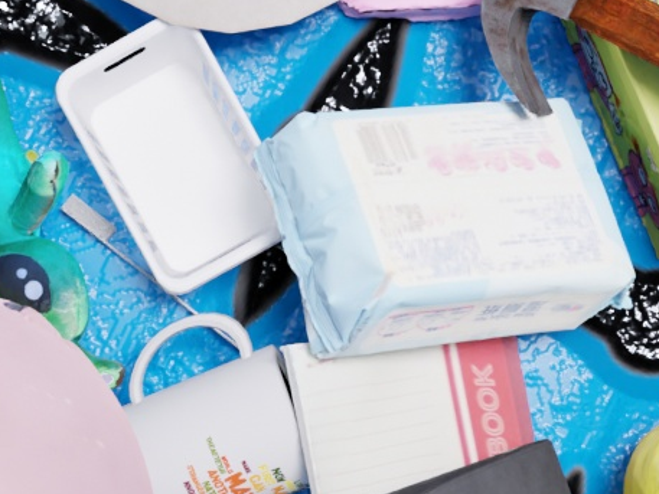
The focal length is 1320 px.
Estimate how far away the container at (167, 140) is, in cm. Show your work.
Edges: (118, 39), (240, 263)
Physical size ≈ 13.4 cm
Size in the image = √((240 - 118)² + (263 - 39)²) = 255 px
Distance = focal length × physical size / size in the image = 1320 × 13.4 / 255 = 69.4 cm
